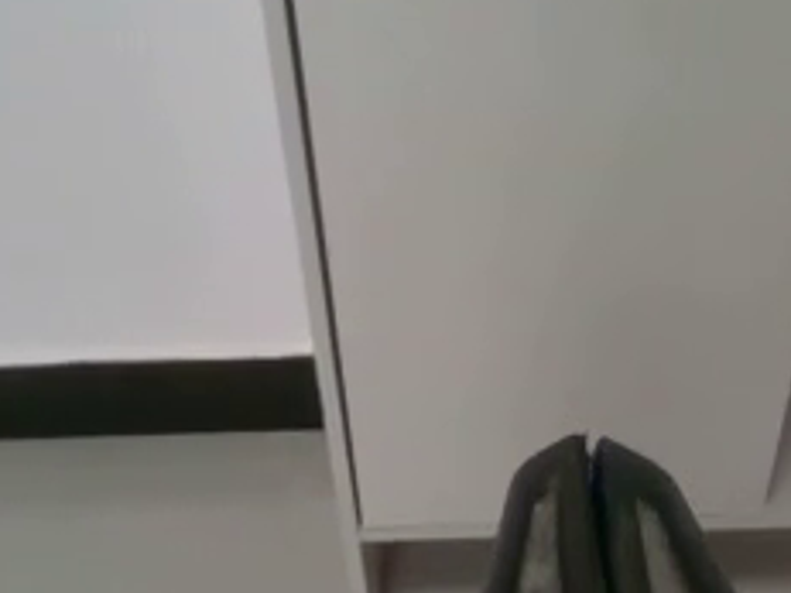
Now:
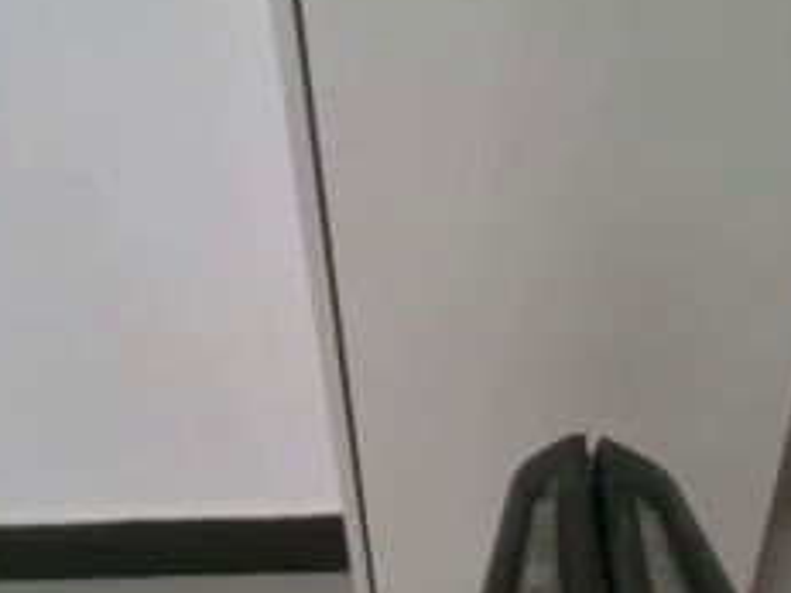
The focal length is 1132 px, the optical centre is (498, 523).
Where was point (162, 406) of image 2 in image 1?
[102, 213]
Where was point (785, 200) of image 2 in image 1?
out of view
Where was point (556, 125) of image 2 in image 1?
out of view
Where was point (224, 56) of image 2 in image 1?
out of view
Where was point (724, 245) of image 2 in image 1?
out of view
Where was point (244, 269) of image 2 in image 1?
[192, 28]
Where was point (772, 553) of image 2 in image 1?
out of view
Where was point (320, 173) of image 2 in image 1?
out of view
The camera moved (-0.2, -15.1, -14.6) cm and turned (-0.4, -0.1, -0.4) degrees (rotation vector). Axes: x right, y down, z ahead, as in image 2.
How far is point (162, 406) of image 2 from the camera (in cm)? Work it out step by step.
In image 1: (102, 213)
Lens distortion: small
Corrected for the turn = (102, 213) rotated by (0.4, 0.1, 0.4) degrees = (106, 202)
Shift in y = 202 - 406 = -204 px
Pixels from centre = 202 - 523 = -321 px
Depth = (focal length * move down - pixels from centre * move ahead) / shift = (1132 * (-15.1) - (-321) * (-14.6)) / (-204) = (-17093.2 - 4686.6) / (-204) = -21779.8 / (-204) = 106.8 cm
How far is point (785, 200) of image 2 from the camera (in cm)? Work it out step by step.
In image 1: out of view, so can't triangulate
Depth by eye ≈ 59.9 cm
